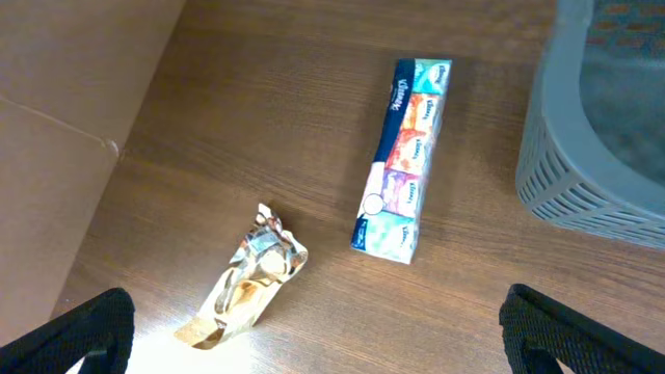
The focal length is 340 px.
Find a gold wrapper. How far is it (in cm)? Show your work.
Position in the image: (268, 259)
Edge pixels: (206, 348), (284, 230)
Size in the image = √((284 − 206)² + (348 − 230)²) = 141 px
Real size ≈ 17.8 cm
Distance from the camera = focal length × real size / size in the image = 340 × 17.8 / 141 = 42.9 cm
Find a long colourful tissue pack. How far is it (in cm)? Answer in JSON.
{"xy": [384, 238], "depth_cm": 40.3}
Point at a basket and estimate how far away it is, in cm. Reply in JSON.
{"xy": [589, 178], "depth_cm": 16.7}
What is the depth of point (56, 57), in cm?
50.1
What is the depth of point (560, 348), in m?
0.071
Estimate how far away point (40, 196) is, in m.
0.520
